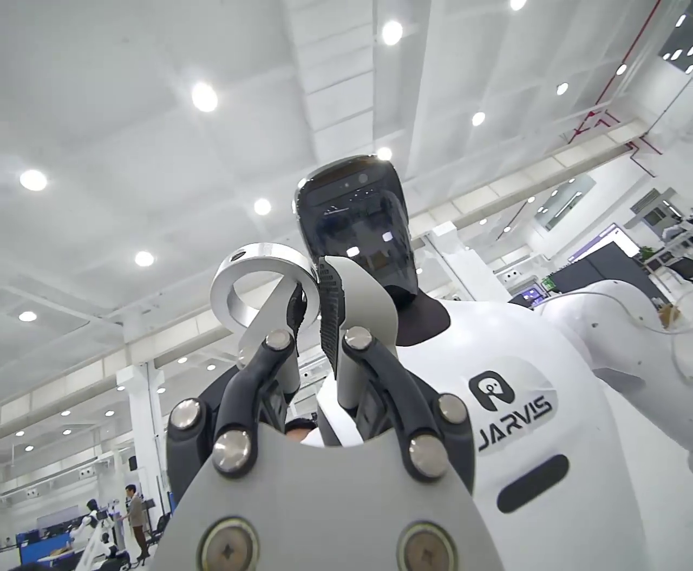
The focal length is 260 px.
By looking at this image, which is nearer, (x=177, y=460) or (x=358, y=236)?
(x=177, y=460)

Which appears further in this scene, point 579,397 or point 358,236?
point 358,236

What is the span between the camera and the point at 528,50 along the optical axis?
3005 mm

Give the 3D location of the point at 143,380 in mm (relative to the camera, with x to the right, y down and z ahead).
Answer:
(-3630, 1963, 4852)

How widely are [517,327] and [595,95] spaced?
6.49 m

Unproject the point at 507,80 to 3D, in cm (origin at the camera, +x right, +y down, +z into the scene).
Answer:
(240.8, -273.9, 331.8)

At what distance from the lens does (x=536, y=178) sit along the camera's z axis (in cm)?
465.9

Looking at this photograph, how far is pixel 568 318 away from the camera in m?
0.30

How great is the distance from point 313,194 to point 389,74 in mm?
3650

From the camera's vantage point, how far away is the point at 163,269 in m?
4.23

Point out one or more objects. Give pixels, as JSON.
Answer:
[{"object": "metal ring", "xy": [260, 253]}]

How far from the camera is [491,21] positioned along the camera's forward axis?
8.766ft

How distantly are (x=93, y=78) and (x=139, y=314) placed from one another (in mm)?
3798

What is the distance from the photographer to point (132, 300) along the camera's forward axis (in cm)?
449.0

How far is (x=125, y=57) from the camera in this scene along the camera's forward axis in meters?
2.09

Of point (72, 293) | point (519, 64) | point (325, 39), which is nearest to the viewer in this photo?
point (325, 39)

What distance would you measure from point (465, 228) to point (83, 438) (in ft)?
31.92

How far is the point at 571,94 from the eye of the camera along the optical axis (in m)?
3.77
